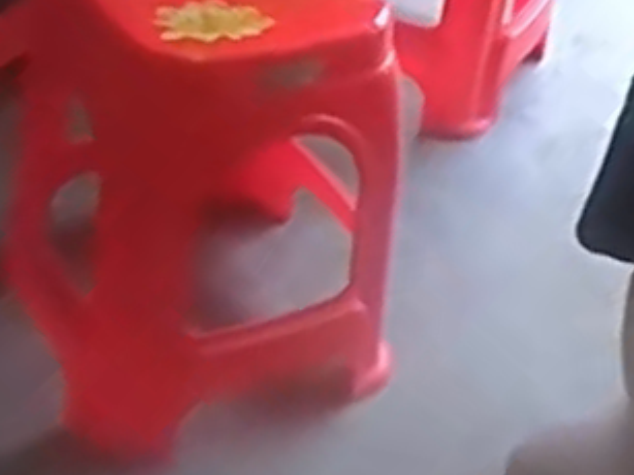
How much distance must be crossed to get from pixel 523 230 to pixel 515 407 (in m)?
0.423

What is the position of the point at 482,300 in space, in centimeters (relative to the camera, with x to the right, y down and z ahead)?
(22.8, 8.7, 179.2)

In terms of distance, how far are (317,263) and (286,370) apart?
0.306 m

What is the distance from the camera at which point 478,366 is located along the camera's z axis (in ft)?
5.275

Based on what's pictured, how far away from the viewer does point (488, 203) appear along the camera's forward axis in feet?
6.268

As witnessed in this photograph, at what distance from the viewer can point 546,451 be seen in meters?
0.973

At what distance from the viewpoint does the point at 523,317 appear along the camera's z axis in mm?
1797

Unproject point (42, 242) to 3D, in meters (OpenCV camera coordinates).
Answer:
(-0.309, 0.006, 1.419)

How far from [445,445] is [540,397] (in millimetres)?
237

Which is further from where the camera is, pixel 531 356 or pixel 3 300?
pixel 531 356

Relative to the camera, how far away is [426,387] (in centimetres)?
150.4

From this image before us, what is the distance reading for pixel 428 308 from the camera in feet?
5.533

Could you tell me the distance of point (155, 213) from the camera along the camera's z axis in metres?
1.328

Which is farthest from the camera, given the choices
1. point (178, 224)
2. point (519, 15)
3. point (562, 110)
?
point (562, 110)

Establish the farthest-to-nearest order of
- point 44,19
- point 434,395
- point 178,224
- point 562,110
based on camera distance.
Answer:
point 562,110
point 44,19
point 434,395
point 178,224

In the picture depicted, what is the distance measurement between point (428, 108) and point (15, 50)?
59.9 cm

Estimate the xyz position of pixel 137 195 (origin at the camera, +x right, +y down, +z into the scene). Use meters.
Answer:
(-0.189, -0.045, 1.334)

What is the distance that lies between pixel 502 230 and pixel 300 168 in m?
0.403

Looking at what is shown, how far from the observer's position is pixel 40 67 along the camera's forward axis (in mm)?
1683

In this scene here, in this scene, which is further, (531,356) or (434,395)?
(531,356)

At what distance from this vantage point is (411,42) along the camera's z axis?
1796mm

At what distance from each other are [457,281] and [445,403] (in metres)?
0.340

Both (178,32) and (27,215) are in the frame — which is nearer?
(178,32)
